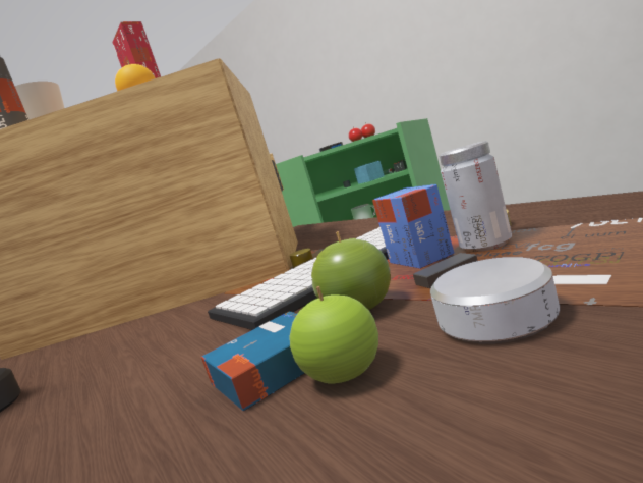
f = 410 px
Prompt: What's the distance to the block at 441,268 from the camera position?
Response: 41.9 cm.

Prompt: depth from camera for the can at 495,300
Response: 26.5 cm.

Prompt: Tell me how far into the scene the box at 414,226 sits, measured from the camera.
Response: 47.7 cm.

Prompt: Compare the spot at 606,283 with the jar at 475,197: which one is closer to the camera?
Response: The spot at 606,283.

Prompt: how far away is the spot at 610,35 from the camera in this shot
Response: 214.0 cm.

